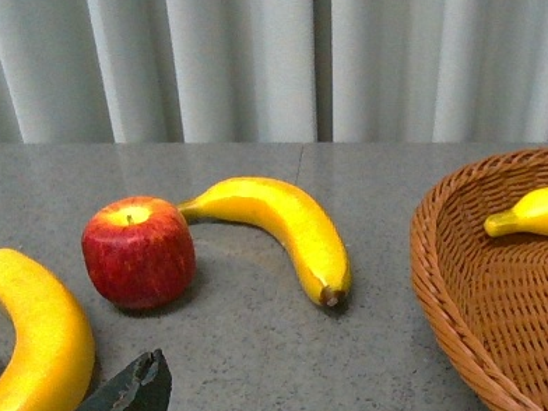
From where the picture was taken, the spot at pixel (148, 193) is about 543 millimeters away.
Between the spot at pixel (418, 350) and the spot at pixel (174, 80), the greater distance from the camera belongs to the spot at pixel (174, 80).
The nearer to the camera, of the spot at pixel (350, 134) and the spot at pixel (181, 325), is the spot at pixel (181, 325).
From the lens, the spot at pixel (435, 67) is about 619 millimeters away.
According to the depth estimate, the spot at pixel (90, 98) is 695 millimeters from the camera.
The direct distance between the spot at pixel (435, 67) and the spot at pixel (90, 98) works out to 407 millimeters.
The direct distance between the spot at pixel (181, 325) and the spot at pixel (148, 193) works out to 213 millimeters.
